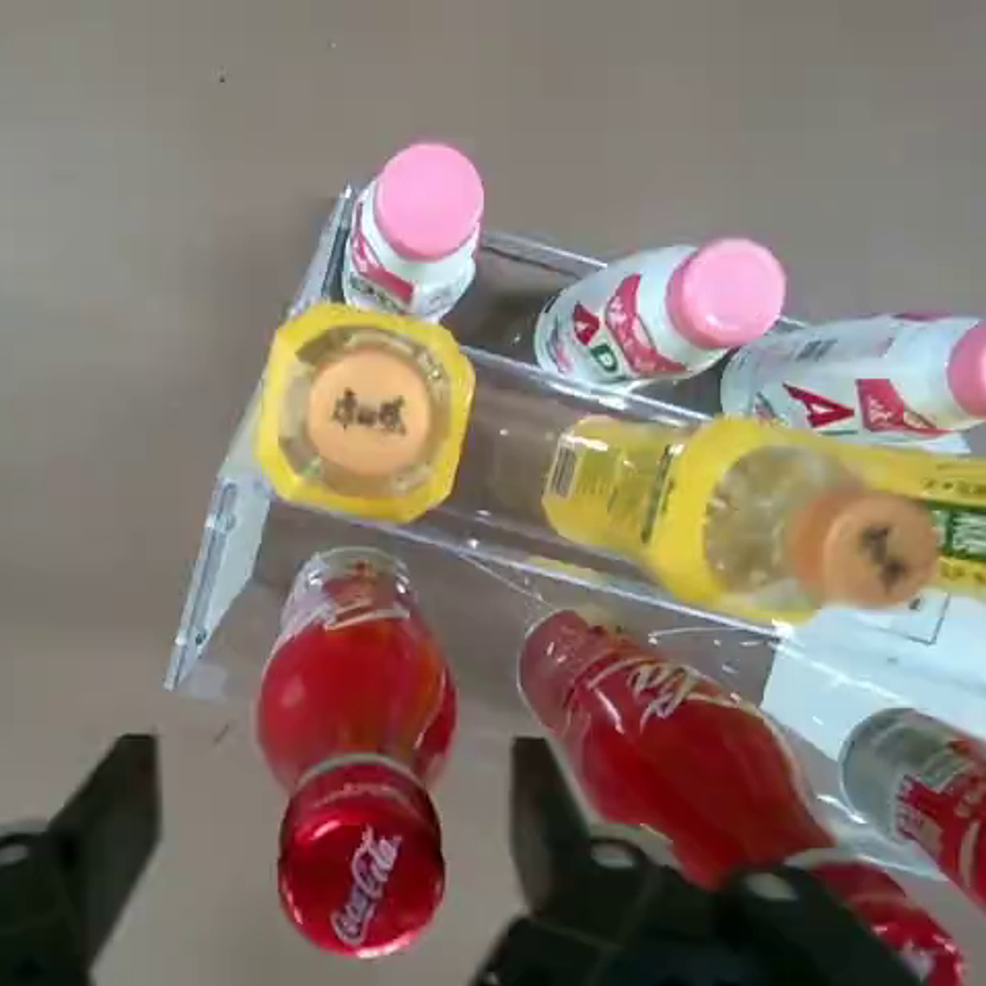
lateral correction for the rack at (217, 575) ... left
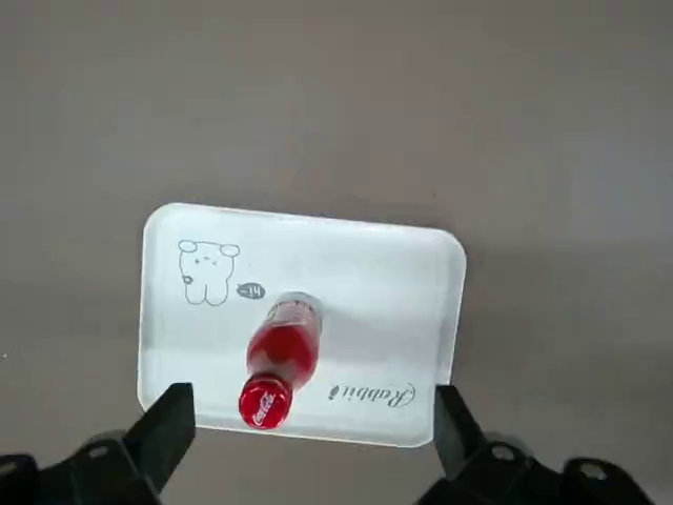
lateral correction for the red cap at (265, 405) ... left
